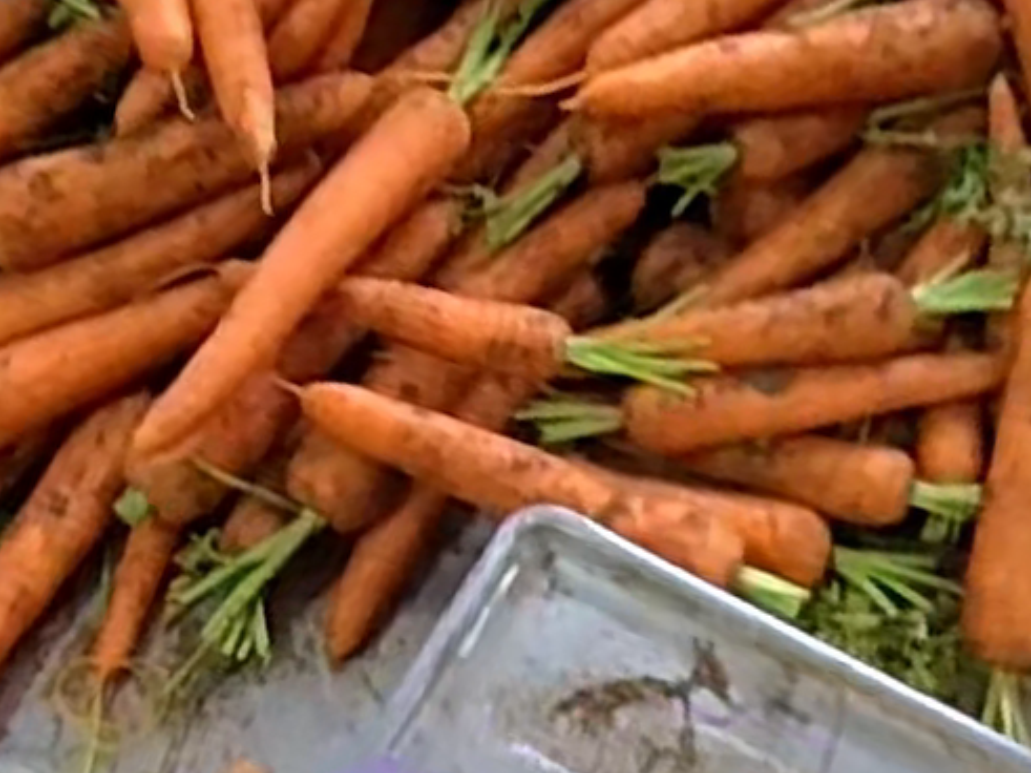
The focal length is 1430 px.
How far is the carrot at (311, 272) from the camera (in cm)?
62.1
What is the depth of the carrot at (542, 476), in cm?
62.0
